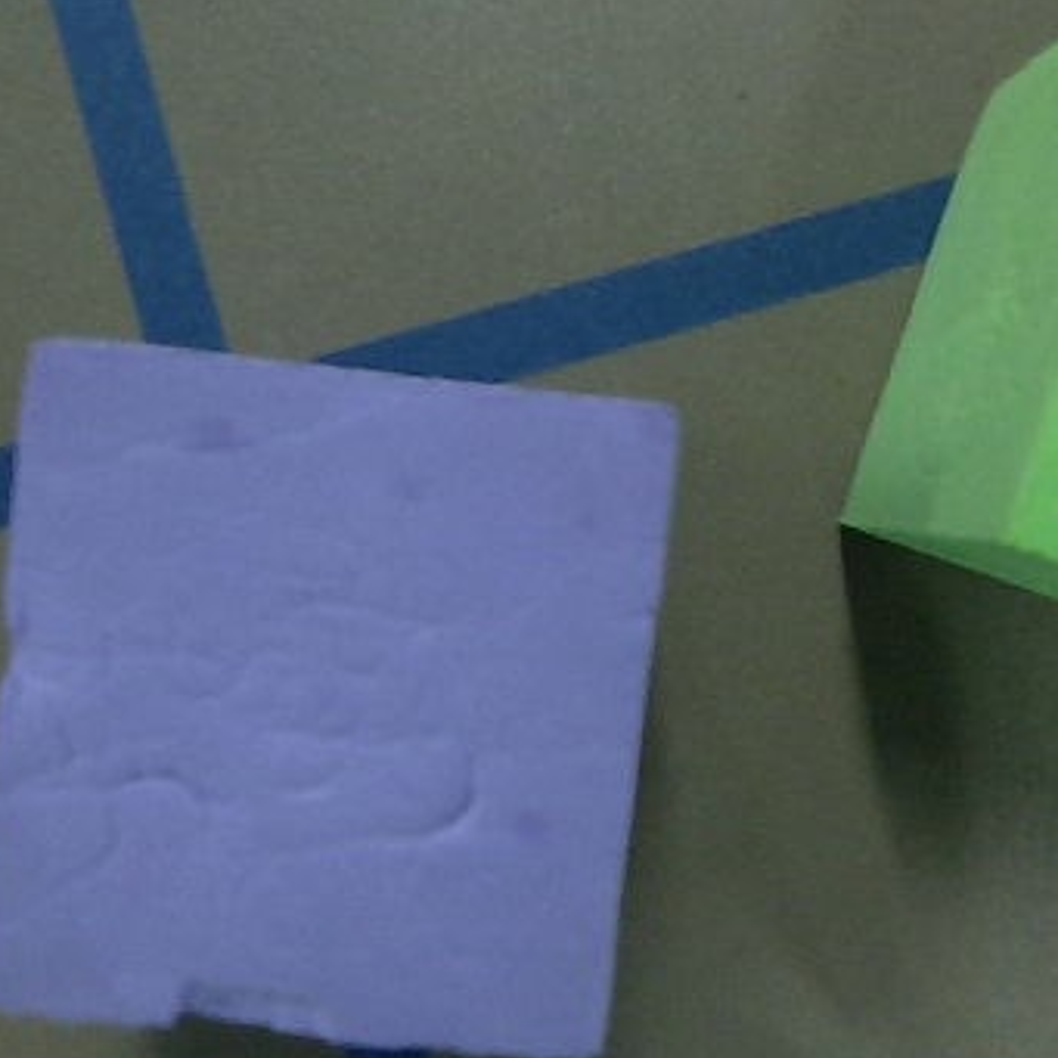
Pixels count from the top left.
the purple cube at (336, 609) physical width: 2.2 inches
